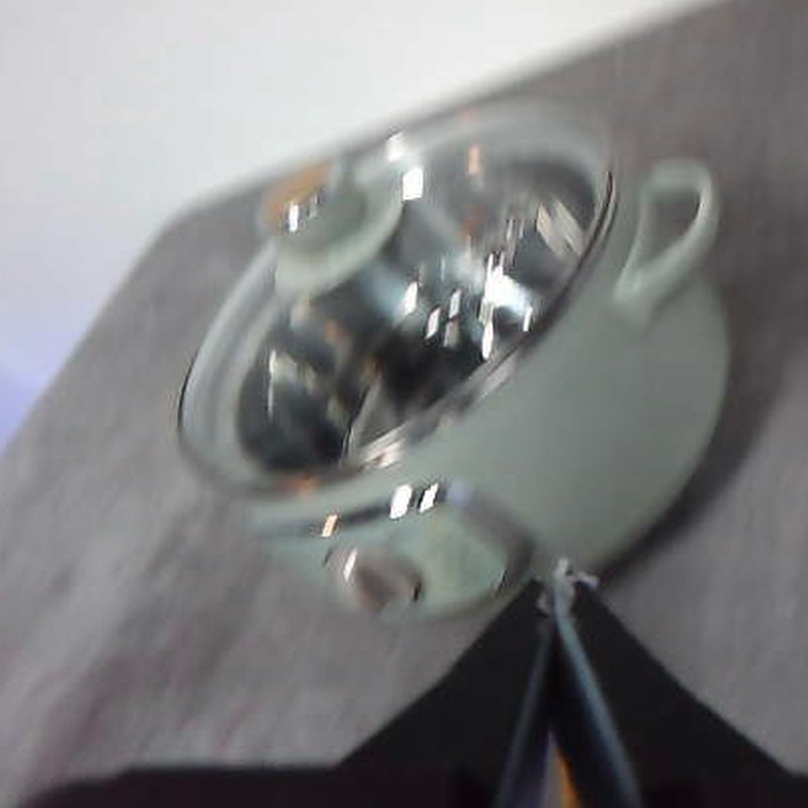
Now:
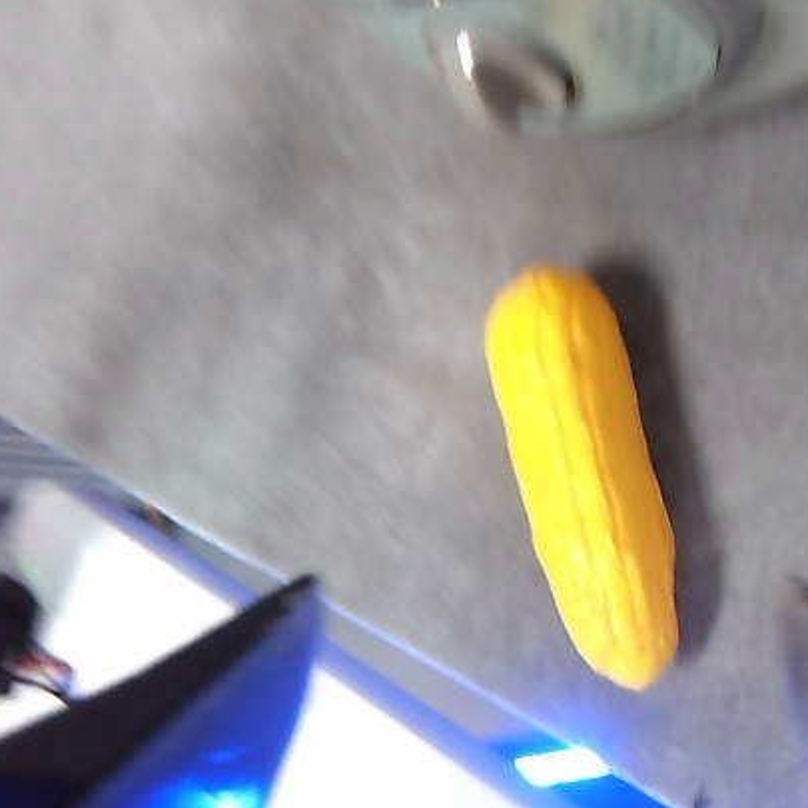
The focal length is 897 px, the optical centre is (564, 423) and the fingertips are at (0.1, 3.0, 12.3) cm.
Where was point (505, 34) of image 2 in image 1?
[377, 551]
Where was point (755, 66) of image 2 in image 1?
[532, 574]
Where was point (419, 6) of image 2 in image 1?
[322, 536]
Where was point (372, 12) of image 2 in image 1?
[291, 540]
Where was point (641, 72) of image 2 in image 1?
[459, 577]
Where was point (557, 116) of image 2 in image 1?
[407, 605]
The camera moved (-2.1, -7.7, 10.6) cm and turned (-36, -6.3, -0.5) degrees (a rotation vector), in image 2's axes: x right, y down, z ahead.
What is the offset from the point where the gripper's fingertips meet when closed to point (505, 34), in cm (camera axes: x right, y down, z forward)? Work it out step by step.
In image 1: (377, 551)
Lens distortion: small
Corrected for the turn = (377, 551) rotated by (36, 6.3, 0.5) degrees = (467, -50)
Disparity in y = -50 - 34 = -84 px
Pixels from centre = -50 - 423 = -473 px
Depth = (focal length * move down - pixels from centre * move ahead) / disparity = (897 * (-7.7) - (-473) * 10.6) / (-84) = (-6906.9 - (-5013.8)) / (-84) = -1893.1 / (-84) = 22.5 cm
Right of the camera = (x - centre x) * depth / focal length = (505 - 564) * 22.5 / 897 = -1.5 cm
Down from the camera = (y - centre y) * depth / focal length = (34 - 423) * 22.5 / 897 = -9.8 cm
Offset = (right, down, depth) - fingertips = (-1.5, -9.8, 22.5) - (0.1, 3.0, 12.3) = (-1.6, -12.8, 10.2) cm
Is that point where the fingertips would close? no
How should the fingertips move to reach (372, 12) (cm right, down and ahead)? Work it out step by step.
In image 1: (291, 540)
Lens distortion: small
Corrected for the turn = (291, 540) rotated by (36, 6.3, 0.5) degrees = (373, -63)
Disparity in y = -63 - 12 = -75 px
Pixels from centre = -63 - 423 = -486 px
Depth = (focal length * move down - pixels from centre * move ahead) / disparity = (897 * (-7.7) - (-486) * 10.6) / (-75) = (-6906.9 - (-5151.6)) / (-75) = -1755.3 / (-75) = 23.4 cm
Right of the camera = (x - centre x) * depth / focal length = (372 - 564) * 23.4 / 897 = -5.0 cm
Down from the camera = (y - centre y) * depth / focal length = (12 - 423) * 23.4 / 897 = -10.7 cm
Offset = (right, down, depth) - fingertips = (-5.0, -10.7, 23.4) - (0.1, 3.0, 12.3) = (-5.1, -13.7, 11.1) cm
Is that point where the fingertips would close? no
